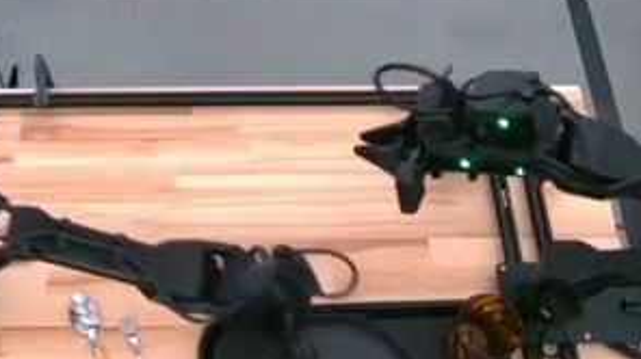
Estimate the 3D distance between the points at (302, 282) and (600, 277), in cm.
40.8
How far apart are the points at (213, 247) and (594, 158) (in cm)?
41.1
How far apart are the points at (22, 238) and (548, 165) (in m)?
0.54
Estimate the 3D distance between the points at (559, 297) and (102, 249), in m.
0.61
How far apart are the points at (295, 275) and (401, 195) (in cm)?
14.7
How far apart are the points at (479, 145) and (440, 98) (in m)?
0.07
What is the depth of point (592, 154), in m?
0.70
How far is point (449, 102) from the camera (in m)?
0.76
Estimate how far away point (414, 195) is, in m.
0.76
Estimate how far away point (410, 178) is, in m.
0.74
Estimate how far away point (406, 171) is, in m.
0.75
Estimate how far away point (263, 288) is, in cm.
76.5
